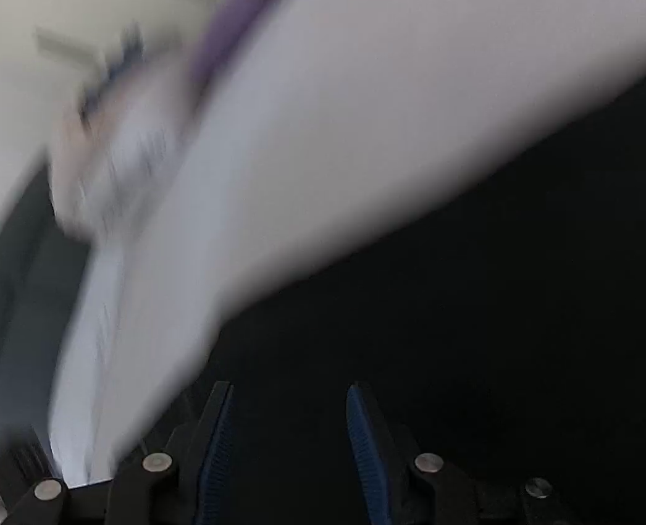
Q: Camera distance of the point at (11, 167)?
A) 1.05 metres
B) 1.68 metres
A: B
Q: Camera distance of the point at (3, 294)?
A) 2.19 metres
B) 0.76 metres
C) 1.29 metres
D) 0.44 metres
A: C
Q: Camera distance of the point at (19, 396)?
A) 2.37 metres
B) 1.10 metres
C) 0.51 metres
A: B
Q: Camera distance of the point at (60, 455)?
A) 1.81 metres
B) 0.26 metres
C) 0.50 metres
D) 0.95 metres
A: D
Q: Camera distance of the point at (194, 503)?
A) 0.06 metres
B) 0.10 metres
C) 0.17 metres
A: A
